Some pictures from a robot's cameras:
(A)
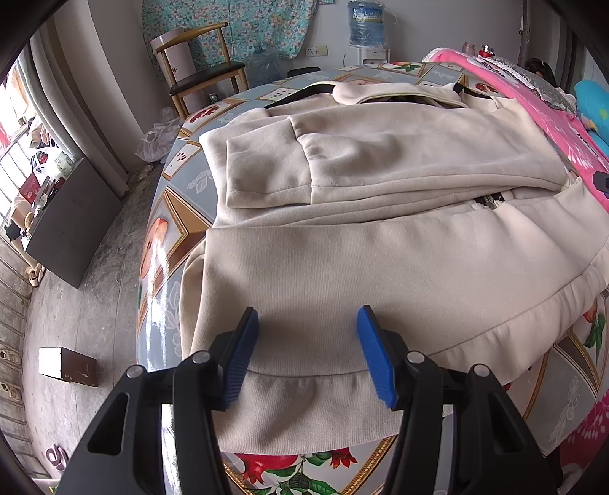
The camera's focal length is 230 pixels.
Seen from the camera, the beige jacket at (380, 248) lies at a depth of 5.4 inches.
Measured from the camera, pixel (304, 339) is 4.5 inches away.
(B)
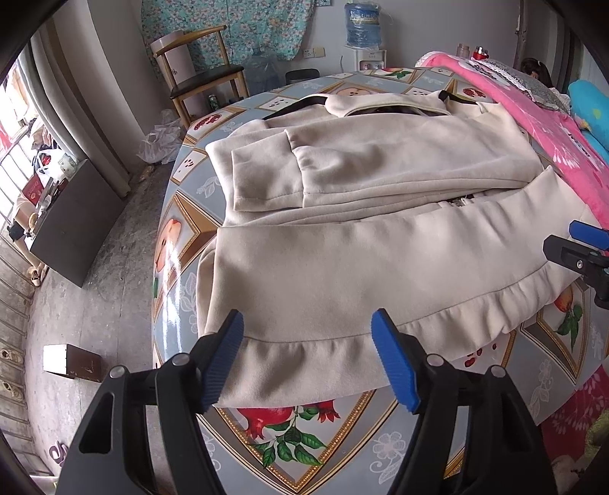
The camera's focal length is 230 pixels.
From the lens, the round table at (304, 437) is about 4.7 inches away.
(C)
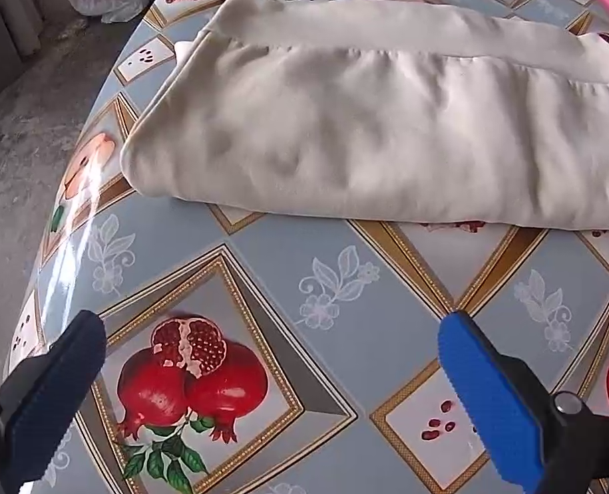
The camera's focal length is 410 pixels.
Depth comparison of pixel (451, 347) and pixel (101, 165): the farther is pixel (101, 165).
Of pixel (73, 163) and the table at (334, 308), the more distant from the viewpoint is pixel (73, 163).
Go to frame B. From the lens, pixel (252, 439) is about 4.8 inches away.
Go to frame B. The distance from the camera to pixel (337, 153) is 8.5 inches.
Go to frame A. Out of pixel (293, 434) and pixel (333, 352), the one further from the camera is pixel (333, 352).
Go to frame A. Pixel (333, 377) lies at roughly 4.0 inches from the camera.
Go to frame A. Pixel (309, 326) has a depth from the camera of 4.7 inches.
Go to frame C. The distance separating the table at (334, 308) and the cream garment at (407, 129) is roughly 5.3 inches.
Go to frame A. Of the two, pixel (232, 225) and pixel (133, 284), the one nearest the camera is pixel (232, 225).
